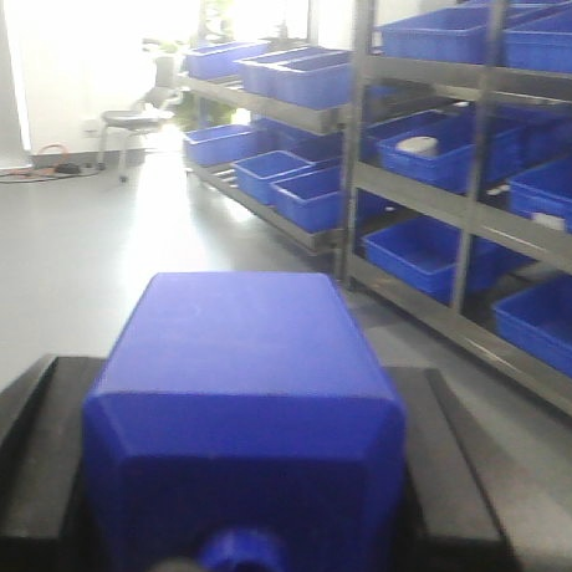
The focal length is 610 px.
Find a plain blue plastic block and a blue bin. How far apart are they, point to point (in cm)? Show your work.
Plain blue plastic block: pixel (244, 413), depth ~ 7.5 cm
Blue bin: pixel (570, 322), depth ~ 199.6 cm
Offset across the image ~ 111.0 cm
Depth offset = 199.6 - 7.5 = 192.1 cm
Straight-line distance = sqrt(offset across the image**2 + depth offset**2) = sqrt(111.0**2 + 192.1**2) = 221.9 cm
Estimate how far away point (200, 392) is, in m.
0.077
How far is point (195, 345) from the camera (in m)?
0.090
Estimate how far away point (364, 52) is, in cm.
222.0
